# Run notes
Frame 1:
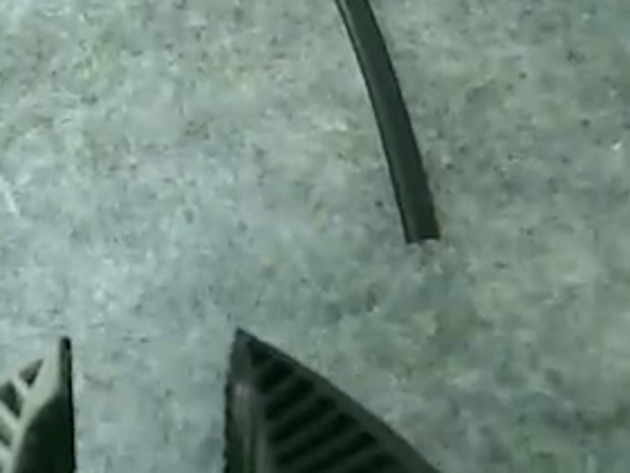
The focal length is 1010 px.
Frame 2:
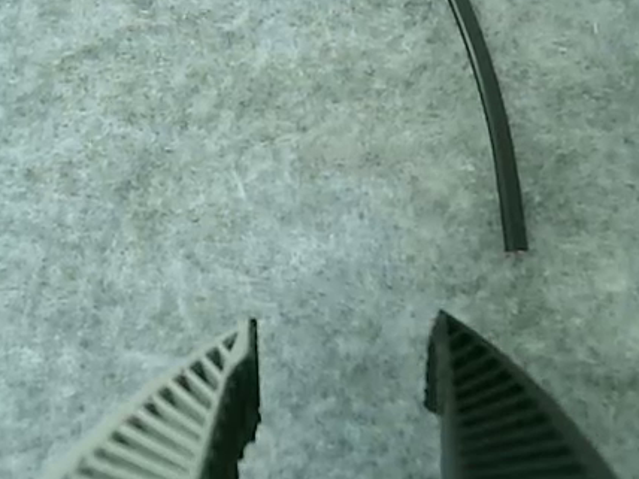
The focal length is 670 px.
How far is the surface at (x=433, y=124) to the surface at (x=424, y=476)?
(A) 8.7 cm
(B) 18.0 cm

A

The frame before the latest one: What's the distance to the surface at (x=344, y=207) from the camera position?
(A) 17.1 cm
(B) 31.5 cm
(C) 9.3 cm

A

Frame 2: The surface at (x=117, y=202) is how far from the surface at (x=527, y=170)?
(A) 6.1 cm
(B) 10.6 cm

B

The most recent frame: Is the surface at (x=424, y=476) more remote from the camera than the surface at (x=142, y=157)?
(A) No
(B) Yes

A

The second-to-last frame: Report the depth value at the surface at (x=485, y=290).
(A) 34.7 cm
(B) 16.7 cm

B

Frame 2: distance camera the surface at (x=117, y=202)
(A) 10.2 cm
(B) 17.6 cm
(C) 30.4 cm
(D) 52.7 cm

B

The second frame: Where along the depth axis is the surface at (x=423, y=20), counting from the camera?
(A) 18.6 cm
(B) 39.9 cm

A

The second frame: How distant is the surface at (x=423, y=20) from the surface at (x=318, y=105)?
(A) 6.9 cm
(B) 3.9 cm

B

